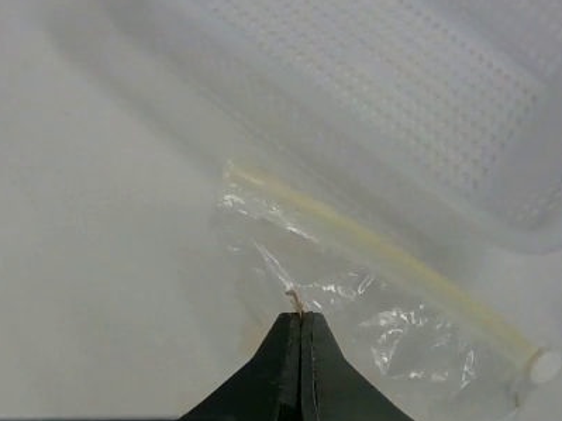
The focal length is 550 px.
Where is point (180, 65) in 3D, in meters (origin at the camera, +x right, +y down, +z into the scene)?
(-0.076, -0.110, 0.433)

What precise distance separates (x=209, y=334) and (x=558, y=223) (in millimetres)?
220

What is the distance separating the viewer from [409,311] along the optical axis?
1.230 feet

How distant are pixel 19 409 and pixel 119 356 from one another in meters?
0.063

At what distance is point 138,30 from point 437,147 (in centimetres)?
25.1

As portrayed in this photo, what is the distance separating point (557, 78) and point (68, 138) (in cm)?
39.5

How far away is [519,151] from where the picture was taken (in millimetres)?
445

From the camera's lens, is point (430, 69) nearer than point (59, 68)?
No

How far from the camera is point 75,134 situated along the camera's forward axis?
1.304 feet

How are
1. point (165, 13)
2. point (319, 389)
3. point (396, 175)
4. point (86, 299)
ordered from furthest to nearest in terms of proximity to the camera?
point (165, 13)
point (86, 299)
point (396, 175)
point (319, 389)

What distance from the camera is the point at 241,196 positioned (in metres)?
0.394

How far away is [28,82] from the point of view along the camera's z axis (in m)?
0.409

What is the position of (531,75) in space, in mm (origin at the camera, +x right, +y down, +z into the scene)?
(219, -117, 481)

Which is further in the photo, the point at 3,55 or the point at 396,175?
the point at 3,55

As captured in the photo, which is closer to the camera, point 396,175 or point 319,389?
point 319,389

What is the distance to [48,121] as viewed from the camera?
1.307ft

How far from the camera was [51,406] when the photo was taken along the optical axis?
32.0 centimetres

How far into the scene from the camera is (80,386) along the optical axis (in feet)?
1.073

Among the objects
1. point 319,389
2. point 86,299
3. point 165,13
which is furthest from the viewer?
point 165,13

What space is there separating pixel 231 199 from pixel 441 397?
199 mm

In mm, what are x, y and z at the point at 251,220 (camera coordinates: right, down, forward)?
(-20, 7, 387)

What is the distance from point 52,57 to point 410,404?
0.358m

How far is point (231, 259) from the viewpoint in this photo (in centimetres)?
37.5
